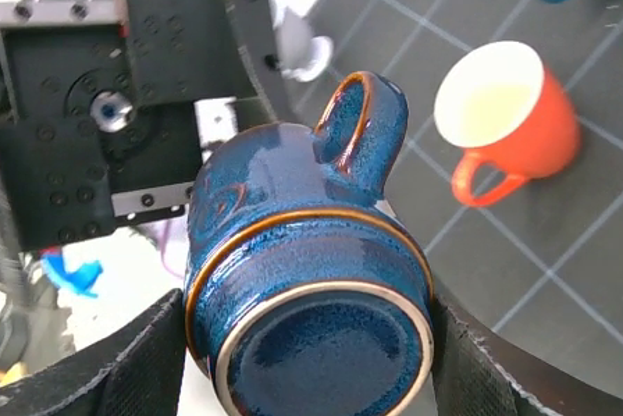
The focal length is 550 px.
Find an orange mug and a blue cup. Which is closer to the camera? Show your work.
Orange mug: at (502, 109), depth ≈ 39.9 cm
Blue cup: at (310, 283), depth ≈ 11.2 cm
Comparison: 11.2 < 39.9
Closer: blue cup
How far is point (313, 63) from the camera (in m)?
0.716
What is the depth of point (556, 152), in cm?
41.9
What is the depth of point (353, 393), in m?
0.129
